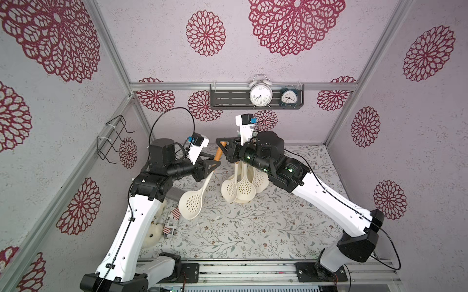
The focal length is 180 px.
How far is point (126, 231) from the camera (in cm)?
40.6
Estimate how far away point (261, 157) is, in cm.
47.9
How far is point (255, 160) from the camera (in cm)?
51.2
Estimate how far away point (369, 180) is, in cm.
91.2
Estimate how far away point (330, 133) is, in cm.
120.2
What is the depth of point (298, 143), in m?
1.26
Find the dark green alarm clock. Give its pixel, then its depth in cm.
(289, 97), 91.5 cm
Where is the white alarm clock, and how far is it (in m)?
(261, 93), 0.887 m
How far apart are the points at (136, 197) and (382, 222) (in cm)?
59.5
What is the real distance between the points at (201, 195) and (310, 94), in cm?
80.1
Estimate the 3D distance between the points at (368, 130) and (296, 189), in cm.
72.1
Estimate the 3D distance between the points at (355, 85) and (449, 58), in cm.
38.1
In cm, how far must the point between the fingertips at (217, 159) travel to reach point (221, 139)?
9.7
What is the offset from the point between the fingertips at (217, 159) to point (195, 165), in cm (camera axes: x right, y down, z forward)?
-5.9, 1.9, -8.6
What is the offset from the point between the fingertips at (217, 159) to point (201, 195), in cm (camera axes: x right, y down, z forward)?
-6.2, 13.7, 4.6
